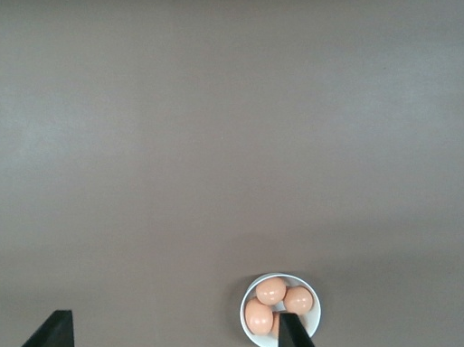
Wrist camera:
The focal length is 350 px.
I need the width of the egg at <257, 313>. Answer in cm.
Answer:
The span of the egg at <257, 313> from edge to edge is 4.1cm.
